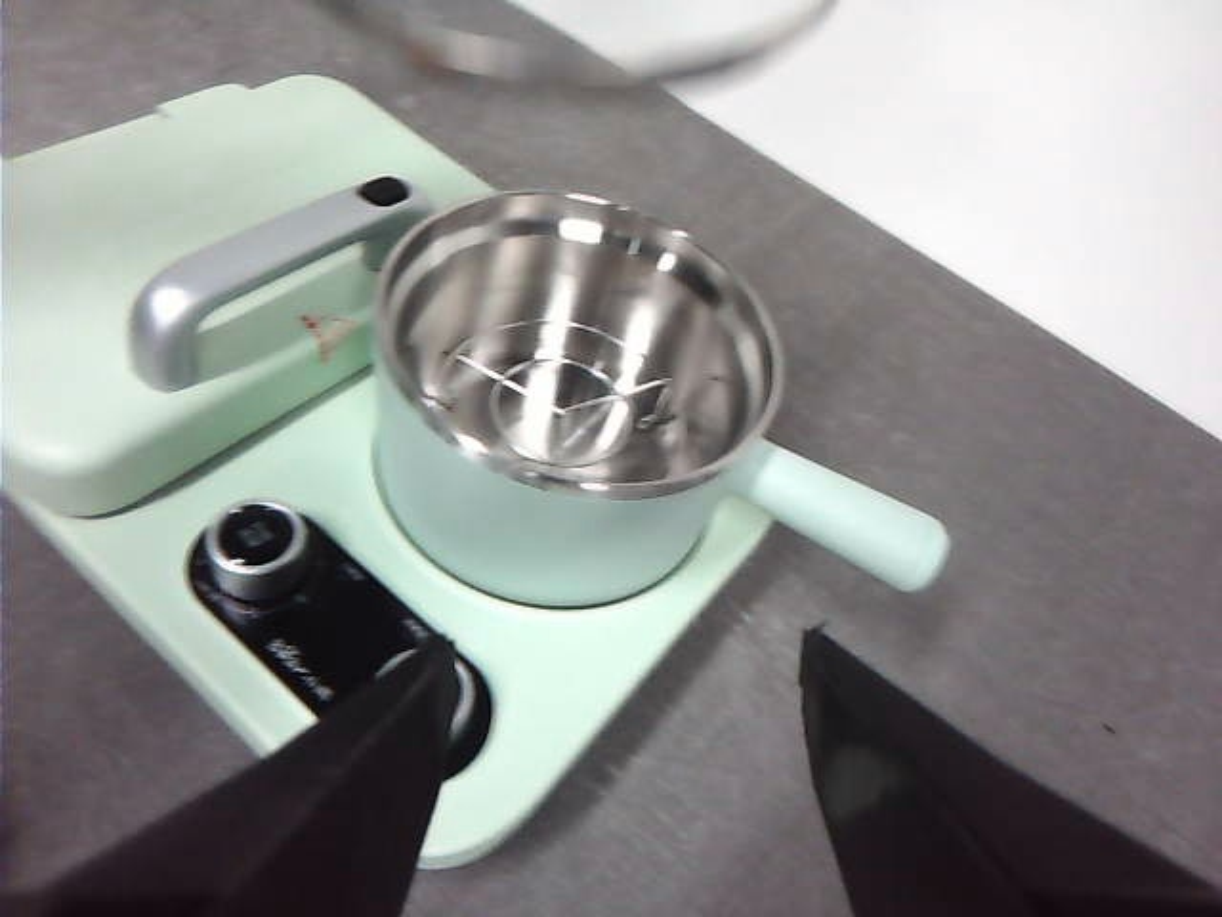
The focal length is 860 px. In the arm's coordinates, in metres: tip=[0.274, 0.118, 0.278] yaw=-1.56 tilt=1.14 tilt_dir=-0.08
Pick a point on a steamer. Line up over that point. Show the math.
Steamer: at (573, 478)
Spot straight below the gripper: below the picture
Gap right in the picture ≈ 0.003 m
Gap up in the picture ≈ 0.126 m
Picture right, in the arm's axes = (cos(yaw), sin(yaw)) = (cos(-1.56), sin(-1.56)) = (0.011, -1.000)
Picture up, in the arm's axes = (-sin(yaw), cos(yaw)) = (1.000, 0.011)
Move = gap right × picture right + gap up × picture up = 0.003 × (0.011, -1.000) + 0.126 × (1.000, 0.011) = (0.126, -0.002) m
Goal = tip + move = (0.274, 0.118) + (0.126, -0.002) = (0.400, 0.116) m
Distance to move = √(0.126² + (-0.002)²) = 0.126 m
Lined up already (within 0.02 m)? 0.126 ≥ 0.02, so no
